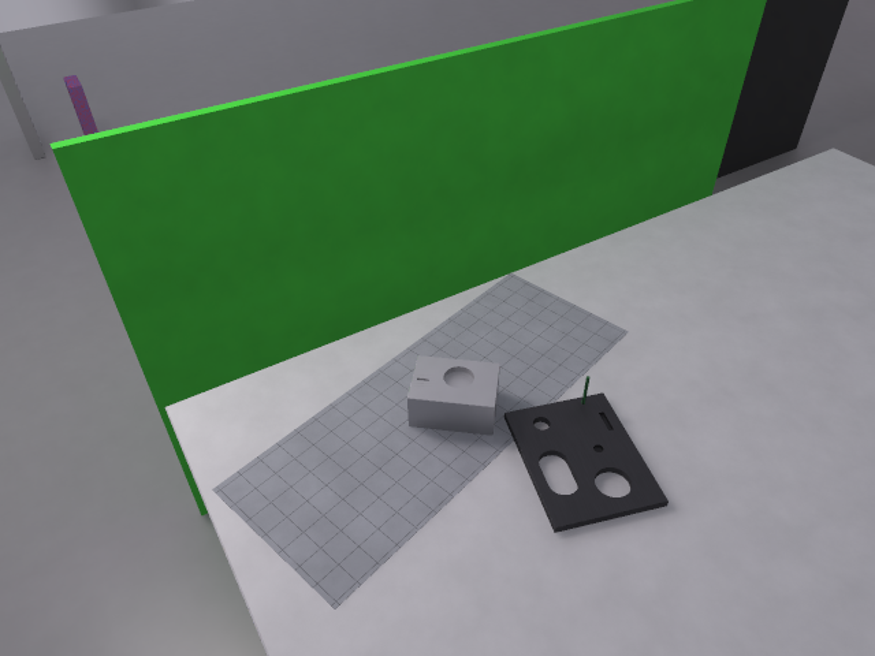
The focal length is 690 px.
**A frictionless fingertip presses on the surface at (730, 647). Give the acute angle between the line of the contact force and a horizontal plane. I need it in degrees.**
90°.

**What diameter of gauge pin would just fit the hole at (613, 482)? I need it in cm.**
4.7 centimeters.

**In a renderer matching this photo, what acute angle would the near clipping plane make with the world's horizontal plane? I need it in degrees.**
49°.

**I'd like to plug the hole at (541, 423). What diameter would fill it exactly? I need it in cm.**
2.3 centimeters.

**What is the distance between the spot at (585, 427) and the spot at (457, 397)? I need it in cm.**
18.4 centimeters.

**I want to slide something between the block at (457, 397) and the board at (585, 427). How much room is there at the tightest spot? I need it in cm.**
1.2 centimeters.

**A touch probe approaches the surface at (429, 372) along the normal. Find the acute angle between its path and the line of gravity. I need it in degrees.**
2°.

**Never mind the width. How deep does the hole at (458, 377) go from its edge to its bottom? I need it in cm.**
0.9 centimeters.

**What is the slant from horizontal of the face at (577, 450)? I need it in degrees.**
0°.

